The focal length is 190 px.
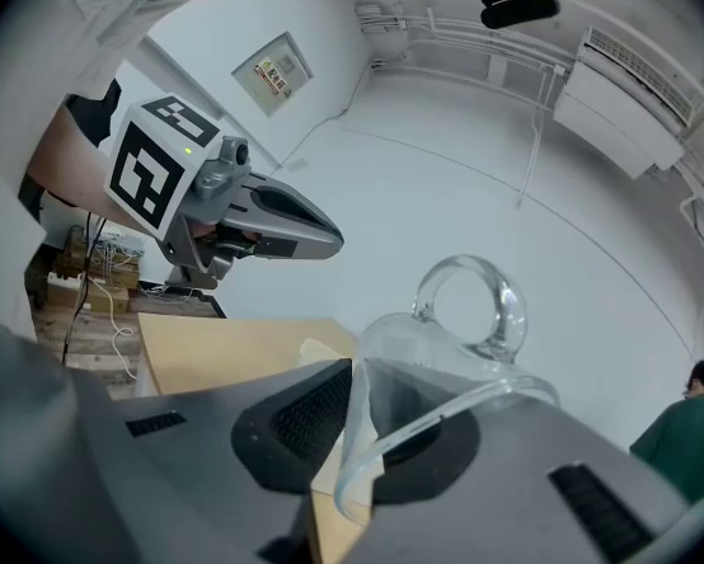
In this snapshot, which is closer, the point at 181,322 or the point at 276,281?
the point at 181,322

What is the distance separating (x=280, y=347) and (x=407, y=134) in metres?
1.680

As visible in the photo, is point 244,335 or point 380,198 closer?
point 244,335

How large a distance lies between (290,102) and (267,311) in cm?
172.1

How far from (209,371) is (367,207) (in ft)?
4.128

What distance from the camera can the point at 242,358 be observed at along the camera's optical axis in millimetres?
416

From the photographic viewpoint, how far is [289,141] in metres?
1.400

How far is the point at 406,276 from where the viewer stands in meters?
1.135

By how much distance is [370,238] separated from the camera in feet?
4.082

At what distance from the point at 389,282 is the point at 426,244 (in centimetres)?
32.8

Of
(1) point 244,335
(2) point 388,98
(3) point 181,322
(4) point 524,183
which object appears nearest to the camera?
(3) point 181,322

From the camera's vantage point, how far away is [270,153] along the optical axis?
1.350m

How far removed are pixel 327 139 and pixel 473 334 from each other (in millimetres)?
1953

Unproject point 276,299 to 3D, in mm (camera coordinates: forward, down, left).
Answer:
(1415, 134, 577)

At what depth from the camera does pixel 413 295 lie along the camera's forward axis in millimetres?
1105

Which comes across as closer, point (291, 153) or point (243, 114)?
point (243, 114)

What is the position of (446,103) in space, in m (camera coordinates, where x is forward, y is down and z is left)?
(1.156, -1.517, -0.807)

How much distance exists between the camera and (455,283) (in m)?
1.028

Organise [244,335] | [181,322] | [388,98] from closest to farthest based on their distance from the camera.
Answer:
1. [181,322]
2. [244,335]
3. [388,98]

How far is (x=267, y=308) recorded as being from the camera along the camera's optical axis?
143.3 centimetres

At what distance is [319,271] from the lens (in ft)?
4.359

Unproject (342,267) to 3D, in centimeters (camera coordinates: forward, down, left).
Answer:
(127.8, -9.7, 6.4)

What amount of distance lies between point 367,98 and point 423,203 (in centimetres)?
136.8
